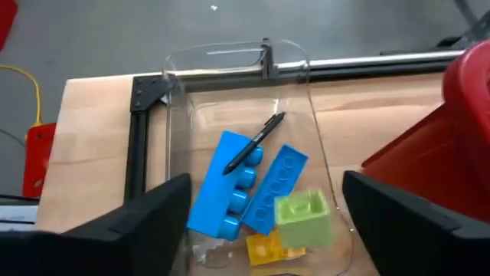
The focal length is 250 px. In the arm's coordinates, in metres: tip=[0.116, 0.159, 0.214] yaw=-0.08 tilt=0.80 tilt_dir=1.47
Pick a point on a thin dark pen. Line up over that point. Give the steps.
Thin dark pen: pixel (256, 142)
Going straight down, the gripper lands at: (254, 228)
Offset right in the picture ≈ 0.006 m
Offset up in the picture ≈ 0.110 m
Picture right, in the arm's axes = (cos(yaw), sin(yaw)) = (cos(-0.08), sin(-0.08)) = (0.997, -0.080)
Picture up, in the arm's axes = (-sin(yaw), cos(yaw)) = (0.080, 0.997)
Move = offset right × picture right + offset up × picture up = 0.006 × (0.997, -0.080) + 0.110 × (0.080, 0.997) = (0.015, 0.109) m
New position = tip + move = (0.116, 0.159) + (0.015, 0.109) = (0.131, 0.268) m
Length of the move = √(0.015² + 0.109²) = 0.110 m
Lined up before moving (within 0.02 m)? 0.110 ≥ 0.02, so no
